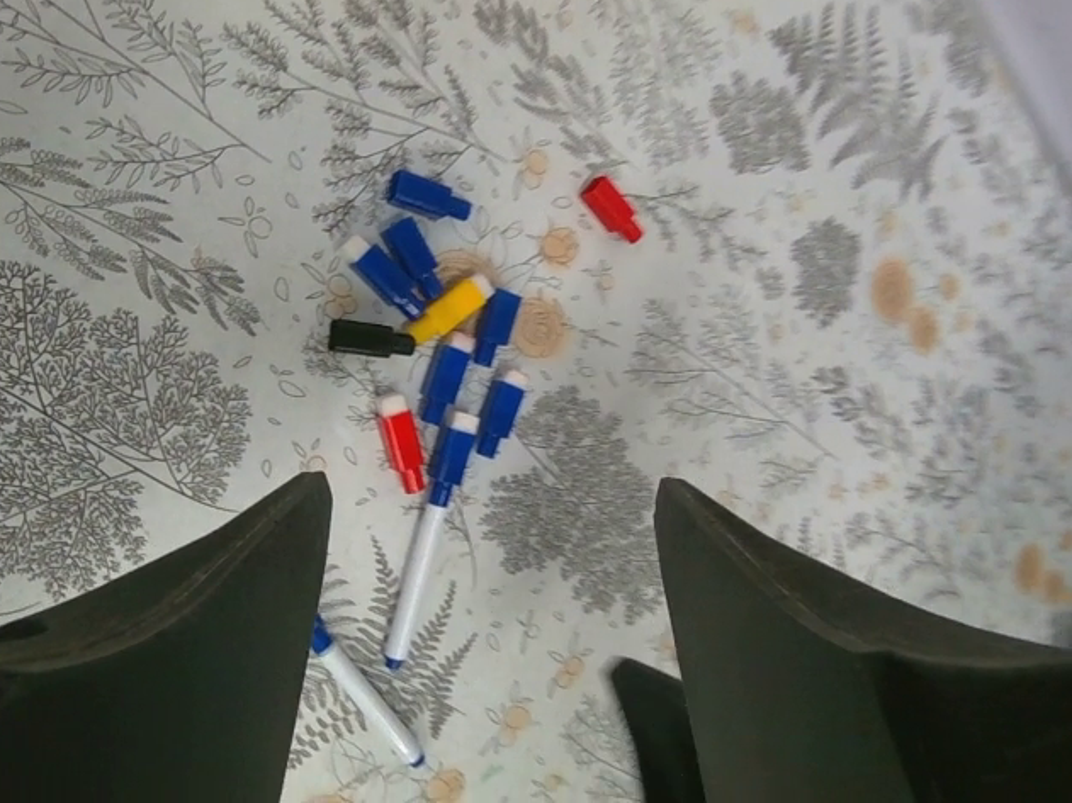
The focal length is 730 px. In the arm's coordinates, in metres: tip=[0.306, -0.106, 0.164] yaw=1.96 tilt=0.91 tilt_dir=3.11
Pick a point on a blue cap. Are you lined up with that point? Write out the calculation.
Blue cap: at (502, 309)
Where the gripper would land, going straight down: (315, 425)
Offset right in the picture: about 0.077 m
Offset up in the picture: about 0.047 m
Picture right, in the arm's axes = (cos(yaw), sin(yaw)) = (cos(1.96), sin(1.96)) = (-0.379, 0.925)
Picture up, in the arm's axes = (-sin(yaw), cos(yaw)) = (-0.925, -0.379)
Move = offset right * picture right + offset up * picture up = 0.077 * (-0.379, 0.925) + 0.047 * (-0.925, -0.379) = (-0.073, 0.053) m
New position = tip + move = (0.306, -0.106) + (-0.073, 0.053) = (0.233, -0.053) m
Length of the move = sqrt((-0.073)^2 + 0.053^2) = 0.090 m
Lined up (within 0.02 m)? 0.090 >= 0.02, so no
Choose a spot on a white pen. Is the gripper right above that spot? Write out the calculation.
White pen: at (461, 425)
Where the gripper would land, going straight down: (315, 425)
Offset right in the picture: about 0.058 m
Offset up in the picture: about -0.001 m
Picture right, in the arm's axes = (cos(yaw), sin(yaw)) = (cos(1.96), sin(1.96)) = (-0.379, 0.925)
Picture up, in the arm's axes = (-sin(yaw), cos(yaw)) = (-0.925, -0.379)
Move = offset right * picture right + offset up * picture up = 0.058 * (-0.379, 0.925) + (-0.001) * (-0.925, -0.379) = (-0.021, 0.054) m
New position = tip + move = (0.306, -0.106) + (-0.021, 0.054) = (0.285, -0.052) m
Length of the move = sqrt((-0.021)^2 + 0.054^2) = 0.058 m
Lined up (within 0.02 m)? 0.058 >= 0.02, so no
